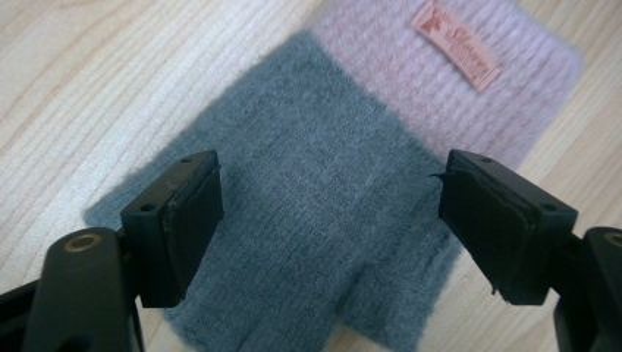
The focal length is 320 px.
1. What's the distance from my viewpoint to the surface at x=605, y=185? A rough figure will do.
0.14 meters.
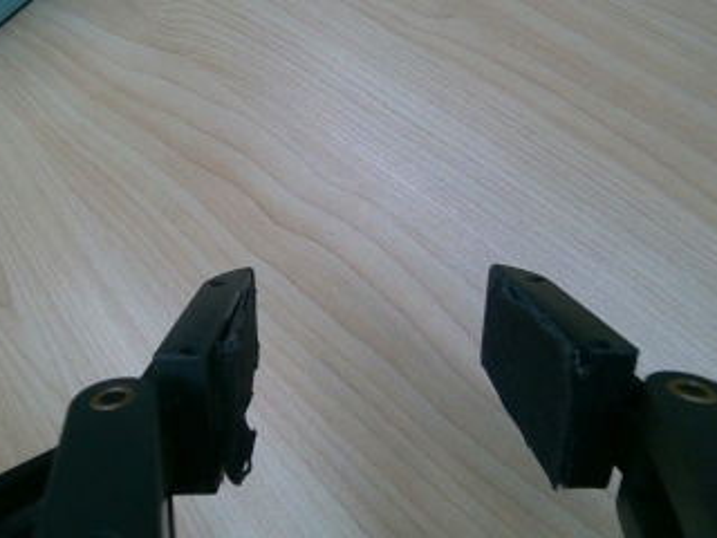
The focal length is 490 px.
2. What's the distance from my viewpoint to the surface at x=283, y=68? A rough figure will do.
0.23 meters.
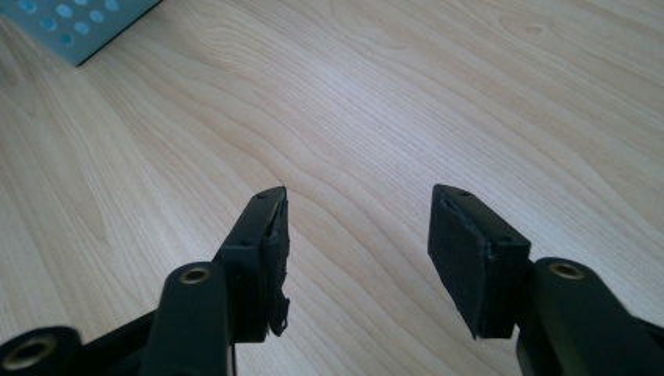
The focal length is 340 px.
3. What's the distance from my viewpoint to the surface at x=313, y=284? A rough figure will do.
0.18 meters.
